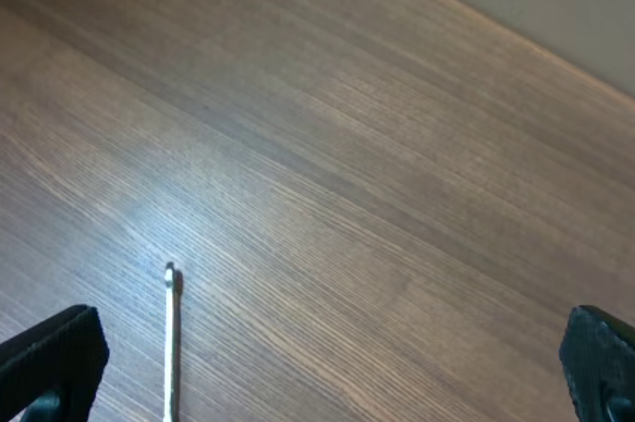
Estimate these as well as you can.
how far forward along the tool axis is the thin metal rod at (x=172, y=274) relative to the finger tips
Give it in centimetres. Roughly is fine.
21
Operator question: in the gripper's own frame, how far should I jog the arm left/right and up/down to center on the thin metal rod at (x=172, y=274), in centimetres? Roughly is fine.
12 left; 16 down
